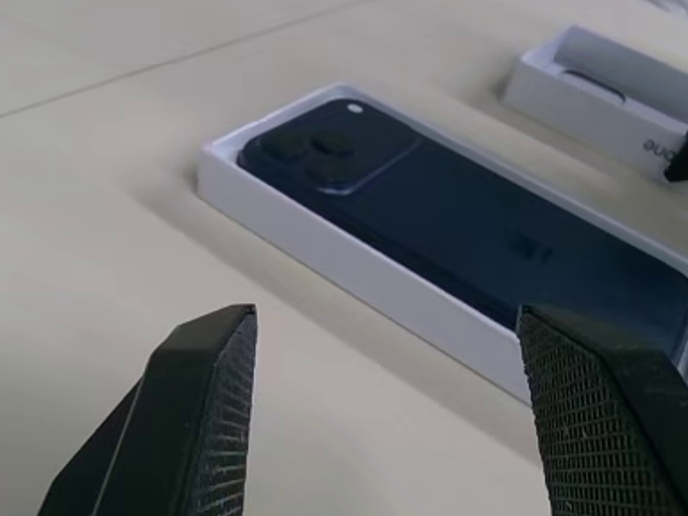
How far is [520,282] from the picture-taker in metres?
0.226

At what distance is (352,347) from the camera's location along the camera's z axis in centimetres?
21.9

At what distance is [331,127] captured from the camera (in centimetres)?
27.0

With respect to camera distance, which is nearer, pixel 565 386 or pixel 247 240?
pixel 565 386

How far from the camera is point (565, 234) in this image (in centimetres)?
25.8

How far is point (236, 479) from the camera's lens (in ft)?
0.267

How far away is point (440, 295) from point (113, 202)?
120 millimetres

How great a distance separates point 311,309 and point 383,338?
0.081 ft

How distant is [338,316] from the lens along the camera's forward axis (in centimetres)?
22.8

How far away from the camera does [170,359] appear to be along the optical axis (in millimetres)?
76

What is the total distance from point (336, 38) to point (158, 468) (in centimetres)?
37.1

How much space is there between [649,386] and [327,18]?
386 millimetres

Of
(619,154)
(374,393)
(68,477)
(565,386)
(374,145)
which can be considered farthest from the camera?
(619,154)

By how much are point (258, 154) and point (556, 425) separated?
0.176 m

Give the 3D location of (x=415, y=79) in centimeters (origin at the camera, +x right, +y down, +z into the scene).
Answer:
(4.0, -9.9, 39.1)

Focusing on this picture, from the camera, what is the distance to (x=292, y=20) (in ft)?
1.334

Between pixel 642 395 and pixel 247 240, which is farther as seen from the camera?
pixel 247 240

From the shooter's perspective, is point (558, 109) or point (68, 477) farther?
point (558, 109)

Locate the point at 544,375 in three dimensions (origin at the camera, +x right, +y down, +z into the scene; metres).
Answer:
(0.027, 0.016, 0.093)

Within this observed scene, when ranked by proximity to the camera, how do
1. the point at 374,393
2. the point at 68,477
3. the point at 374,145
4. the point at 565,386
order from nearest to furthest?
the point at 68,477, the point at 565,386, the point at 374,393, the point at 374,145

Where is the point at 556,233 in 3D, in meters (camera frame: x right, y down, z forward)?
(0.078, -0.009, 0.258)

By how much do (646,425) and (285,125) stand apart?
0.701ft

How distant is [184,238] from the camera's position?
24.0 centimetres
